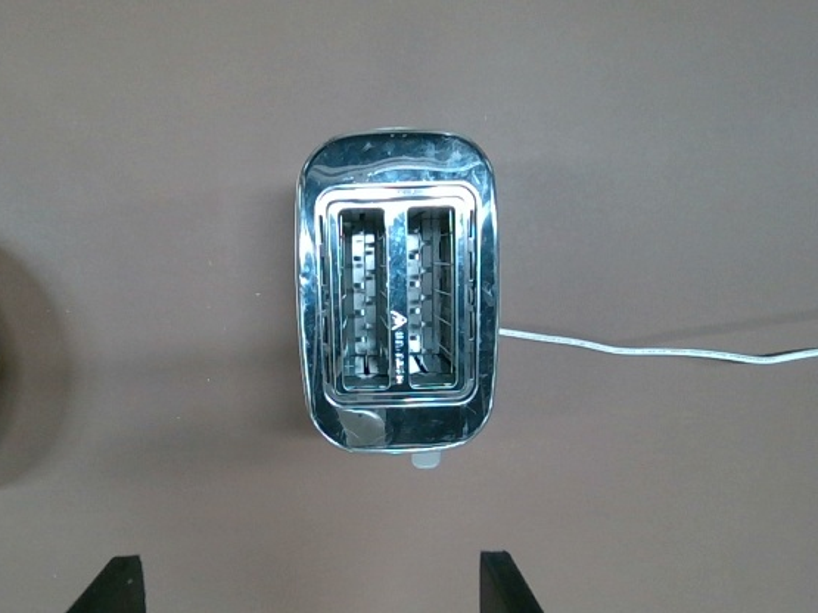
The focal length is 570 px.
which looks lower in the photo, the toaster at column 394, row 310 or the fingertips In the photo, the fingertips appear lower than the toaster at column 394, row 310.
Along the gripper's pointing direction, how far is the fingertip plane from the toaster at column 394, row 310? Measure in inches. Measured along the approach axis, the fingertips are short of the toaster at column 394, row 310 by 11.3 in.
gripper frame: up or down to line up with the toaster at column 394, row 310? For pointing at the toaster at column 394, row 310, the required vertical shift in the tool frame is up.
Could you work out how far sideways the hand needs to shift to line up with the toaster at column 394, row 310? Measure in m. The left/right displacement of the toaster at column 394, row 310 relative to the tool tip is 0.048 m right.
